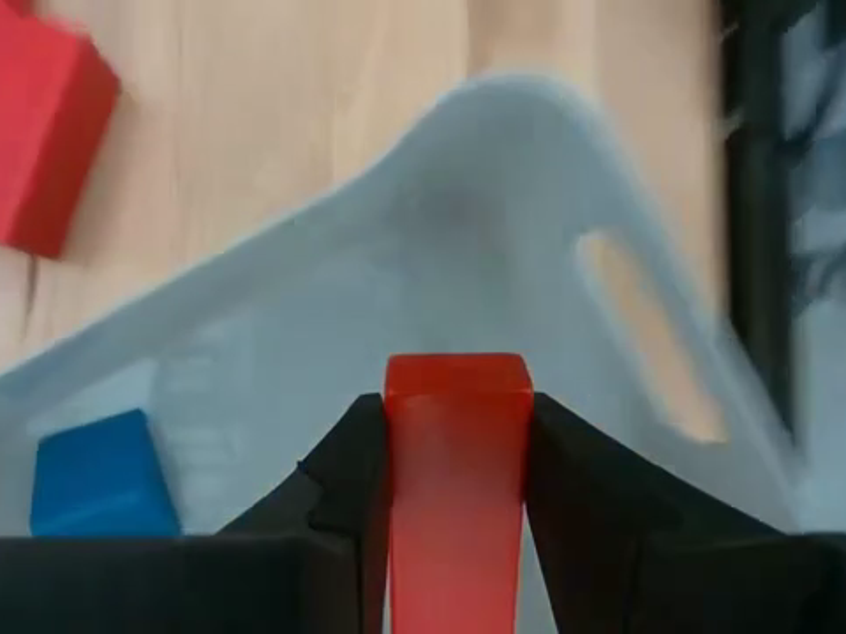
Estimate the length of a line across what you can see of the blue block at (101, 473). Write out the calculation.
Actual span ≈ 3.6 cm
Opposite edges: (36, 473), (161, 473)
Span in the image = 161 - 36 = 125 px
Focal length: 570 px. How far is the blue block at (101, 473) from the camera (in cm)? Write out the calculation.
Depth = focal length × actual span / span in the image = 570 × 3.6 / 125 = 16.4 cm
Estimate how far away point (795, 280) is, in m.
0.238
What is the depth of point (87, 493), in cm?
15.6
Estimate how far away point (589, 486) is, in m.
0.068
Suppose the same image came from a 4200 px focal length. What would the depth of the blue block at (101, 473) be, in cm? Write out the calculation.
Depth = focal length × actual span / span in the image = 4200 × 3.6 / 125 = 121.0 cm
